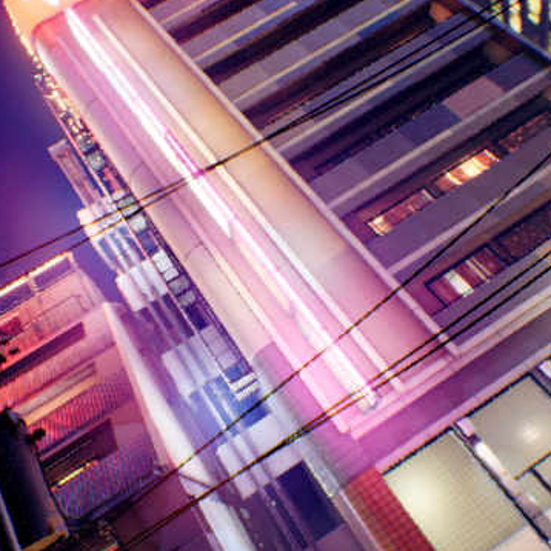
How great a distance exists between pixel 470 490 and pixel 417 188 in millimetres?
12044

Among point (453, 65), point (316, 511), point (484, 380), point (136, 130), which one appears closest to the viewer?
point (484, 380)

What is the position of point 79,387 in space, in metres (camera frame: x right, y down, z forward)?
(-8.31, 4.69, 19.65)

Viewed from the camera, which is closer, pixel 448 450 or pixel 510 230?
pixel 510 230

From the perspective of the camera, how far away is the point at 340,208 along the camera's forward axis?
17482 mm

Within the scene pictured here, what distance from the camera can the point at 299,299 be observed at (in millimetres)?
14584

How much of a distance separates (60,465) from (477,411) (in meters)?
16.8

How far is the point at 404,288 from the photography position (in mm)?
17440

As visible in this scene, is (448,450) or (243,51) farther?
(243,51)

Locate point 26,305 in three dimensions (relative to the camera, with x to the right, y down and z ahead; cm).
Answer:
(-1265, 151, 2351)

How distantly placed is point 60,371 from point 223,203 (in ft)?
32.3

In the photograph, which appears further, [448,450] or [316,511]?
[316,511]

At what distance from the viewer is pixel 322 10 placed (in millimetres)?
23644

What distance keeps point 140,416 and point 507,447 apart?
15.0 m

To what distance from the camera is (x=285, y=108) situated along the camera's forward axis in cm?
2156

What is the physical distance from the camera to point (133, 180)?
19.2 meters

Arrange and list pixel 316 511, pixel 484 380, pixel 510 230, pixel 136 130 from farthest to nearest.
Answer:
pixel 316 511, pixel 136 130, pixel 510 230, pixel 484 380

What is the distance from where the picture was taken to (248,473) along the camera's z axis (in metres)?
18.1

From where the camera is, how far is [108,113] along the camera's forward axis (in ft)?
66.1

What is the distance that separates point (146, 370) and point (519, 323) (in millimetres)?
14270

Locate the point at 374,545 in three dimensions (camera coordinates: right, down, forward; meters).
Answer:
(2.64, 7.43, 13.64)

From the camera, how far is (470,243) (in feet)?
59.6

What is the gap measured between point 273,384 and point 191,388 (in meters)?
6.01
